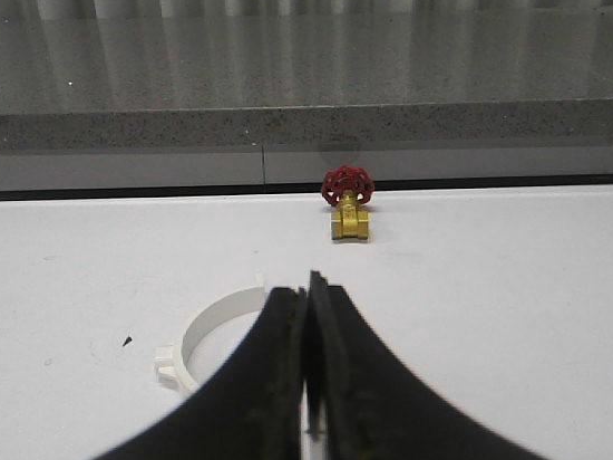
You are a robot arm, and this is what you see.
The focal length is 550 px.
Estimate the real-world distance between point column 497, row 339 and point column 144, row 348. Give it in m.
0.243 m
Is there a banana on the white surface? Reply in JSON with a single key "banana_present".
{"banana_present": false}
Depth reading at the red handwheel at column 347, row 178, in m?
0.524 m
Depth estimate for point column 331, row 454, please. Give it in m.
0.073 m
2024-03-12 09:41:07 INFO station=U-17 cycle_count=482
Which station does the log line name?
U-17
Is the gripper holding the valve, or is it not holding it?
Not holding it
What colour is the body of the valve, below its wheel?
Gold or brass yellow
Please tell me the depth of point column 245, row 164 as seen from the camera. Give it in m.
0.575 m
